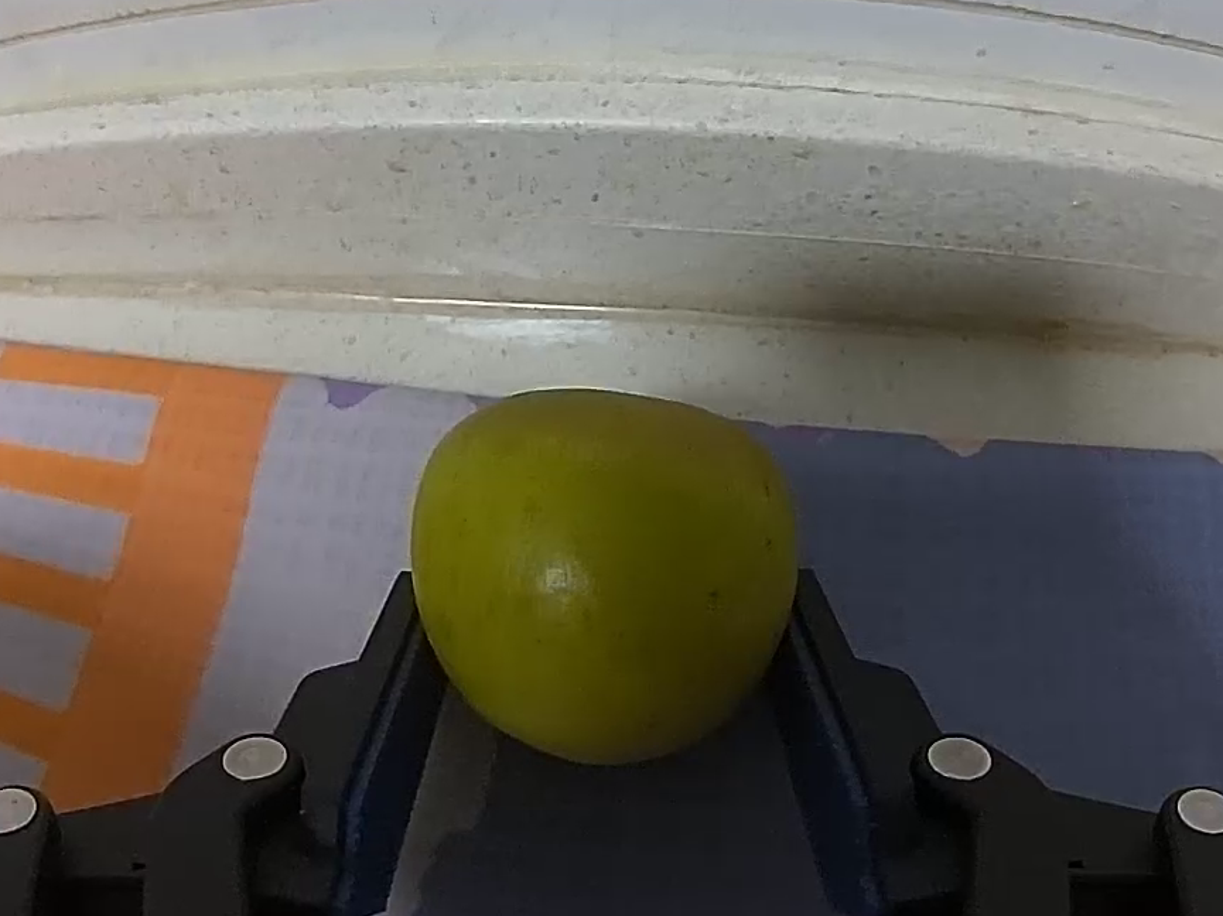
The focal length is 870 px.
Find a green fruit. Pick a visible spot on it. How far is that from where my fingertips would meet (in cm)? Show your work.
Where the fingertips would meet: pixel (611, 598), depth: about 12.9 cm
Green fruit: pixel (603, 549), depth: about 8.7 cm
Ahead = object depth - fingertip depth = 8.7 - 12.9 = -4.2 cm
Right of the fingertips: about -0.1 cm
Down from the fingertips: about -1.7 cm
Straight-line distance = sqrt(ahead^2 + right^2 + down^2) = sqrt((-4.2)^2 + (-0.1)^2 + (-1.7)^2) = 4.5 cm
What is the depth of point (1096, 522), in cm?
13.0
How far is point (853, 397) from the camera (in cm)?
15.1
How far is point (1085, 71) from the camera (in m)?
0.128
